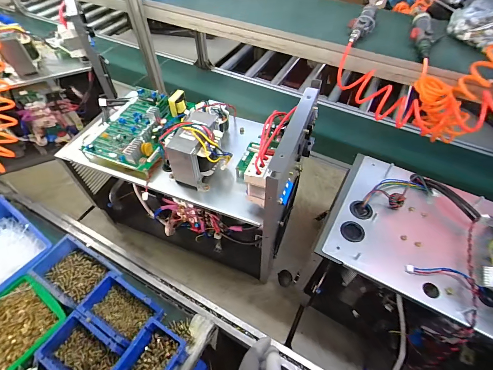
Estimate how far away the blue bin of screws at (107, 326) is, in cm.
63.0
